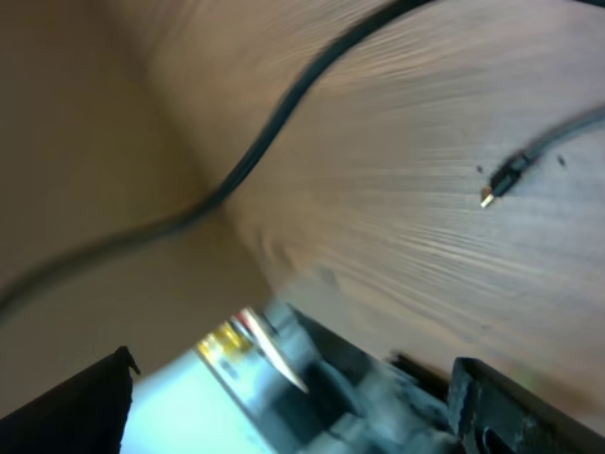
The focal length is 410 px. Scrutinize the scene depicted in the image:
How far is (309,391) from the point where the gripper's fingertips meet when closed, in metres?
2.597

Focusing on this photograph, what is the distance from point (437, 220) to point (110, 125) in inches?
22.93

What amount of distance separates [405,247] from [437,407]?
8.35 inches

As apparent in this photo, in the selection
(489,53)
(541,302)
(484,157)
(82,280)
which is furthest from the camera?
(82,280)

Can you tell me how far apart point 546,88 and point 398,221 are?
0.173 m

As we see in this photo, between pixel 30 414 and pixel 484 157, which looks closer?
pixel 30 414

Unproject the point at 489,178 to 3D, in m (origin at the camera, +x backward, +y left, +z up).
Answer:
(-0.246, -0.112, 0.029)

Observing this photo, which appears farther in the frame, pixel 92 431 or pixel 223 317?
pixel 223 317

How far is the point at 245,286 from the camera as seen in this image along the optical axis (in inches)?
33.05

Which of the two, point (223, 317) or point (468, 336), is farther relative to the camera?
point (223, 317)

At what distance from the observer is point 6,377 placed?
25.88 inches

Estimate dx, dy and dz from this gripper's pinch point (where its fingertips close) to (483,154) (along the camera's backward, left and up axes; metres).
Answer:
(-0.145, -0.108, 0.077)

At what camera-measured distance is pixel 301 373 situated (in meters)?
2.458

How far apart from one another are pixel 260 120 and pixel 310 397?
2385mm

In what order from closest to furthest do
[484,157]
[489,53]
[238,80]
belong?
[489,53] < [484,157] < [238,80]

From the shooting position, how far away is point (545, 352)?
302mm

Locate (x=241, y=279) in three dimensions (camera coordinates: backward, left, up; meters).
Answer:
(-0.832, 0.124, -0.107)

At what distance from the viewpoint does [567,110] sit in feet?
0.618

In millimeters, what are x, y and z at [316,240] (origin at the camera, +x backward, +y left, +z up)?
(-517, -18, -17)

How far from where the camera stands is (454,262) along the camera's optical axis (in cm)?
32.4

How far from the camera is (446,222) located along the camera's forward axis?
30.2 cm

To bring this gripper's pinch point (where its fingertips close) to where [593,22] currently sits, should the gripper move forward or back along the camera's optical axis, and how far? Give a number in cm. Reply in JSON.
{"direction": "forward", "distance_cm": 6.6}

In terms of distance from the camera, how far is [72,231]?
0.669 m

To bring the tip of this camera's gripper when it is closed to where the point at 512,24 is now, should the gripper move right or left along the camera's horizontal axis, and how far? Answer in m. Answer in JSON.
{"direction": "right", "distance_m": 0.097}

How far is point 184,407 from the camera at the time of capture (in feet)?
8.325

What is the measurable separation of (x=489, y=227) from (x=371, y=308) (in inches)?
10.48

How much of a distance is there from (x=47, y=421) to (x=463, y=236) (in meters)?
0.283
